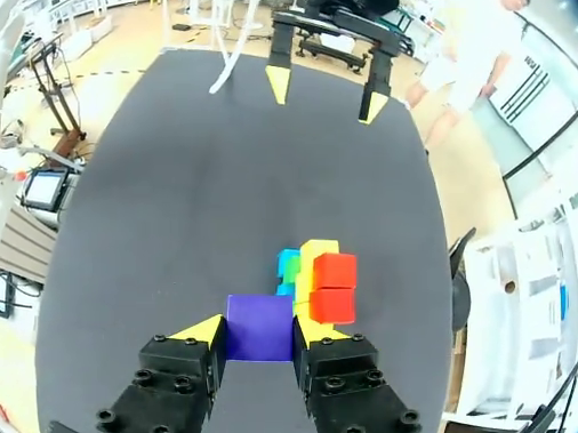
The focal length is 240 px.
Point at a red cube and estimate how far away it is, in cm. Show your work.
Position in the image: (335, 270)
Edge pixels: (334, 254), (334, 287)
Apparent span = 287 - 254 = 33 px
Physical span ≈ 2.8 cm
Distance = focal length × physical span / apparent span = 240 × 2.8 / 33 = 20.4 cm
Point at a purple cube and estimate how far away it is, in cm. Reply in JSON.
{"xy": [258, 319], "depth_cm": 9.5}
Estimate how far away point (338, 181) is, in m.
0.381
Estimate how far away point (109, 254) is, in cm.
27.1
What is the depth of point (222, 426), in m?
0.220
